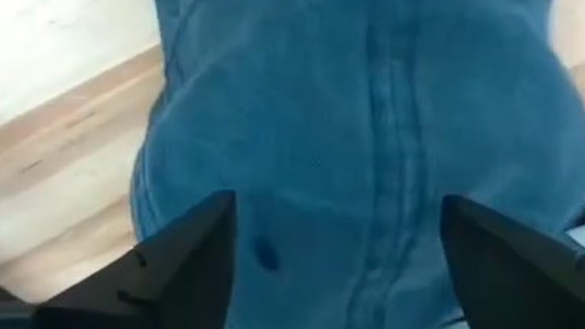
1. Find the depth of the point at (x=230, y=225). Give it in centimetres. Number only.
9.8
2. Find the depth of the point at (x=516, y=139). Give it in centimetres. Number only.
11.5
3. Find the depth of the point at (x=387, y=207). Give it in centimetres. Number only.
11.2
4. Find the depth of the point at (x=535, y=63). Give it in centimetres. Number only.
11.5
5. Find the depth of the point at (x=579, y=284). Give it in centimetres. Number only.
6.6
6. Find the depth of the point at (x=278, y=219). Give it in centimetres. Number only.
11.9
